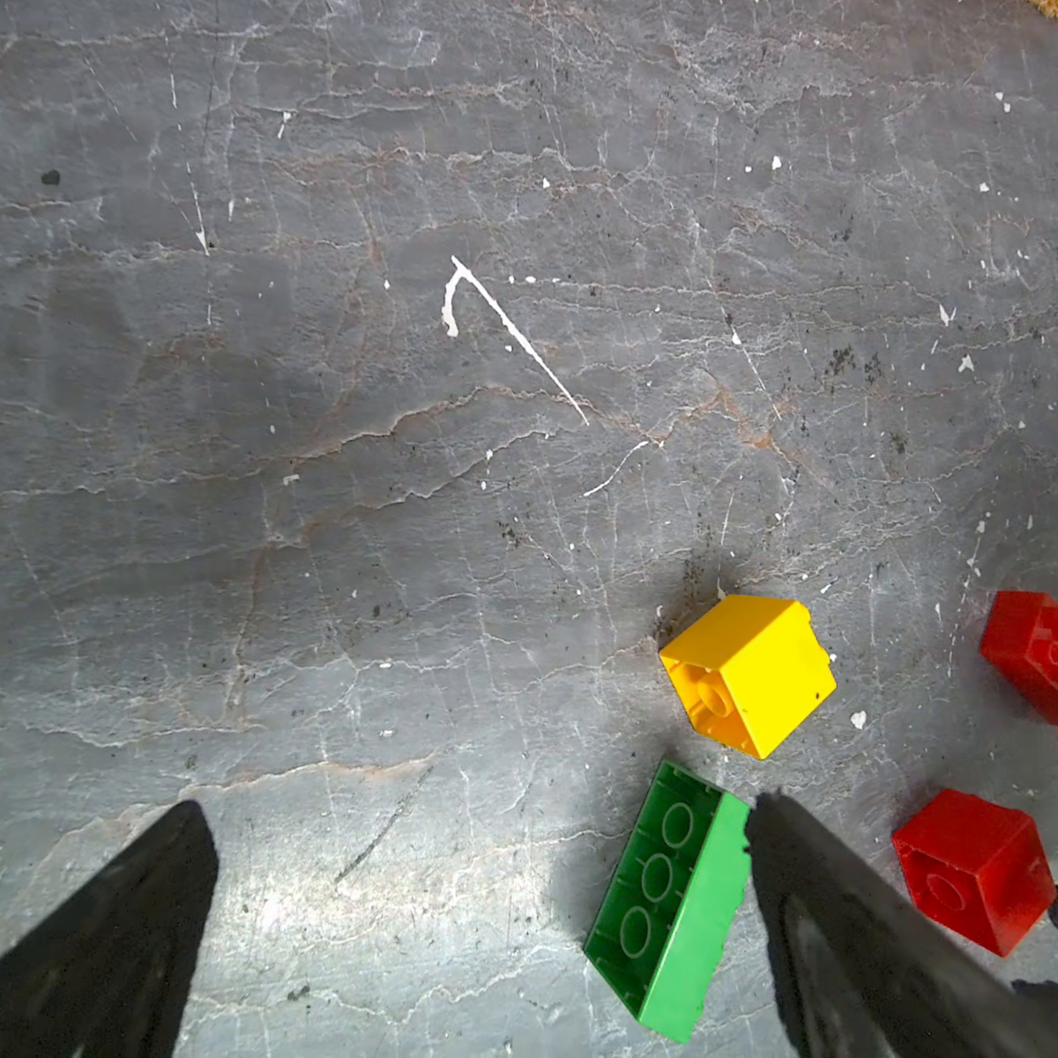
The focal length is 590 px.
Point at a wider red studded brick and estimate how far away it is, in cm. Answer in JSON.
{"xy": [1036, 644], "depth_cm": 25.4}
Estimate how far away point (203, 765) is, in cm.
15.9
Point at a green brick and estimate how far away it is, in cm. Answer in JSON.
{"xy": [677, 890], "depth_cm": 17.8}
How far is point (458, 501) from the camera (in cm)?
19.0
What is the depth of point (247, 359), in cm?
17.1
